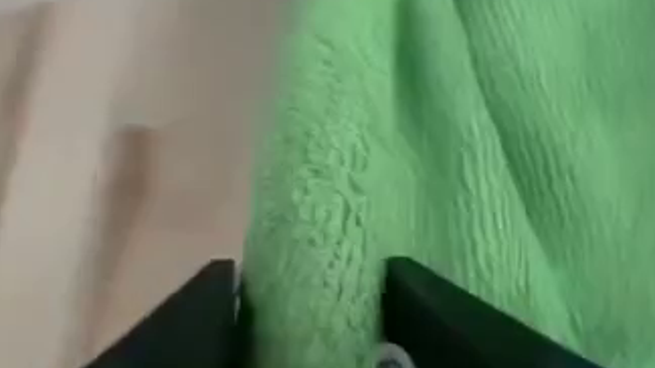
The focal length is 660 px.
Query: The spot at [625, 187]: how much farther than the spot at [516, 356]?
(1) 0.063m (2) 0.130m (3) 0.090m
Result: (1)
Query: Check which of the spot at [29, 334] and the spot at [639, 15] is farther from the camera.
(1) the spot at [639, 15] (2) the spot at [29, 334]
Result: (2)
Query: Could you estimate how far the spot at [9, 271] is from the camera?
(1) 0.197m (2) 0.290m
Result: (1)
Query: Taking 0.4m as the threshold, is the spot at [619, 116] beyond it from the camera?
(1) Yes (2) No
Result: (2)
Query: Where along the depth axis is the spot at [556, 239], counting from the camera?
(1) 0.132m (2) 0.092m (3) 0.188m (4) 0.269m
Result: (1)
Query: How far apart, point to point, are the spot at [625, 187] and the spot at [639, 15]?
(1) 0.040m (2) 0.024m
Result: (1)
